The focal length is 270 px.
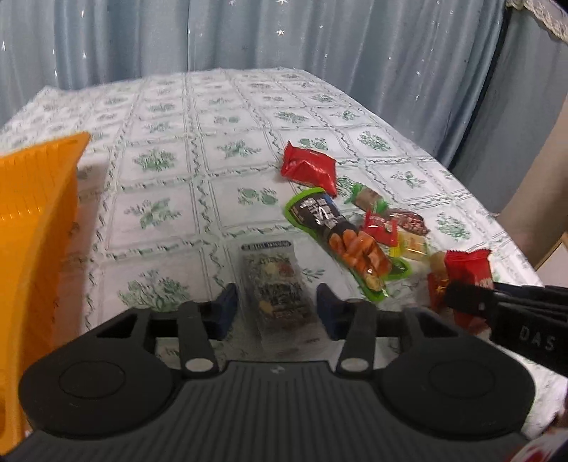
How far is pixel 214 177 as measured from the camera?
0.269 m

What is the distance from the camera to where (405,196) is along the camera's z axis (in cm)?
28.8

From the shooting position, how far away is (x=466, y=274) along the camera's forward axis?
0.485 feet

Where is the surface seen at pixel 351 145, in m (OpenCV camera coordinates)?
(0.106, -0.113, 0.354)

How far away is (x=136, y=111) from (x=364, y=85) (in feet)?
2.575

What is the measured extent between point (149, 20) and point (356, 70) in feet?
2.315

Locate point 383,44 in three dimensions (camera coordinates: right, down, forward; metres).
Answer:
(0.361, -0.611, 0.694)

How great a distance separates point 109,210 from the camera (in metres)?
0.218

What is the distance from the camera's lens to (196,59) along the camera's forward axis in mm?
597

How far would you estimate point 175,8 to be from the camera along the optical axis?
18.12 inches

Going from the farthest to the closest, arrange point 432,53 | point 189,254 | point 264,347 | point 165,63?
point 432,53, point 165,63, point 189,254, point 264,347

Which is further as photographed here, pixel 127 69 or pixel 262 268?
pixel 127 69

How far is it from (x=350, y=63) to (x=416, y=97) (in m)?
0.434

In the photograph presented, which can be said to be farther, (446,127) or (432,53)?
(446,127)

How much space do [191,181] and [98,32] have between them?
0.646 meters

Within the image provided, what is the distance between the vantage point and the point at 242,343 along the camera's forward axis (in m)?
0.151

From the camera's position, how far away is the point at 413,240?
0.224m

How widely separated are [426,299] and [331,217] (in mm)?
109

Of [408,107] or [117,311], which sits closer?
[117,311]

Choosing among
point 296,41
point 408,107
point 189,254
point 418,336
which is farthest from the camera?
point 408,107

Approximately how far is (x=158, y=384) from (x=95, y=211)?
0.229 meters

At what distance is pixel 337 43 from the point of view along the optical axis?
28.58 inches

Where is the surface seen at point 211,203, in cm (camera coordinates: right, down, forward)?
(-6.1, -2.0, 24.1)
